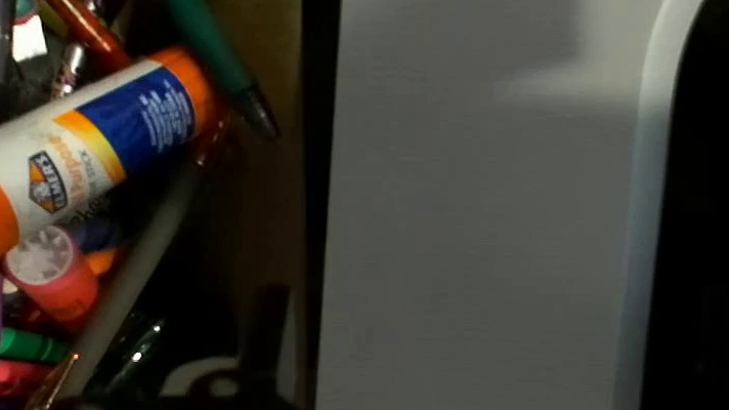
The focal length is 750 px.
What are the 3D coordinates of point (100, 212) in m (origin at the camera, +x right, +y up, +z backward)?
(-0.079, -0.002, -0.223)

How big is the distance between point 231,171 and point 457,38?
95mm

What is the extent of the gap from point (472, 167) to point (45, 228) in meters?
0.107

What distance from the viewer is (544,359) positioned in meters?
0.160

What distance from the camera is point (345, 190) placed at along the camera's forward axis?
0.651 feet

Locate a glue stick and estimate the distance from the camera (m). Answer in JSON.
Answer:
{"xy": [31, 168], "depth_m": 0.178}

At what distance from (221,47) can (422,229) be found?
8.4cm

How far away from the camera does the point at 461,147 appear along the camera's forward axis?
6.87 inches

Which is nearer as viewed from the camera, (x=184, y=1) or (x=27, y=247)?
(x=27, y=247)

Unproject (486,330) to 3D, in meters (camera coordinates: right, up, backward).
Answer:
(0.028, -0.028, -0.170)

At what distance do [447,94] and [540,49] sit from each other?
2.5 cm

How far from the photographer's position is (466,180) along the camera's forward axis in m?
0.174

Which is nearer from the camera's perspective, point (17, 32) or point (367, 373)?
point (367, 373)

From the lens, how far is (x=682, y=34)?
14.8 cm

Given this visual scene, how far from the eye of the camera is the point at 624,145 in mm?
149

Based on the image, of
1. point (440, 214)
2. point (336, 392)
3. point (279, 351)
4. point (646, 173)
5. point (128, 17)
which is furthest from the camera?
point (128, 17)

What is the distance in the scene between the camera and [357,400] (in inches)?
7.70

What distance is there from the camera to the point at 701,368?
0.520ft
